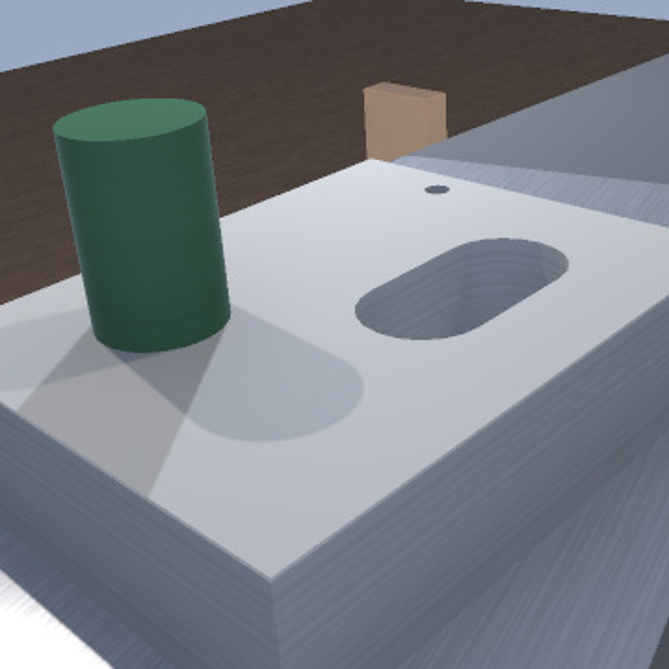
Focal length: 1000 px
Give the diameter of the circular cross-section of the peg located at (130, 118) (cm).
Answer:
4
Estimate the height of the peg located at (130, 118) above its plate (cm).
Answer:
6
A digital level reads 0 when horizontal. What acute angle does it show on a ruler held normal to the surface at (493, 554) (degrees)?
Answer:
0
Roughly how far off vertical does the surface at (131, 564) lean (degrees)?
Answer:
0
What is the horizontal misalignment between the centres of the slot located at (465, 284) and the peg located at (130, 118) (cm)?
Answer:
10
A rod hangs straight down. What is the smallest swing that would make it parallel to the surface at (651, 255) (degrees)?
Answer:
90
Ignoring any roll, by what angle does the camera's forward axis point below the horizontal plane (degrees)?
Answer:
28
